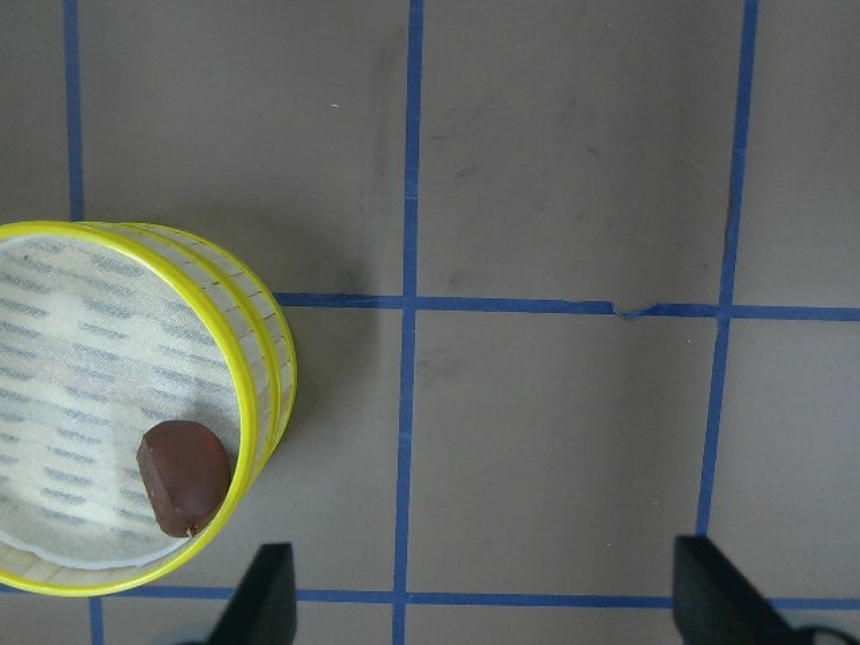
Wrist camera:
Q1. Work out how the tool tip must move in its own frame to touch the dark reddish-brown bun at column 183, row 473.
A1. left by 15.4cm, down by 4.9cm and forward by 19.0cm

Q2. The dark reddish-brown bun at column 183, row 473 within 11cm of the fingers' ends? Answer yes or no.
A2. no

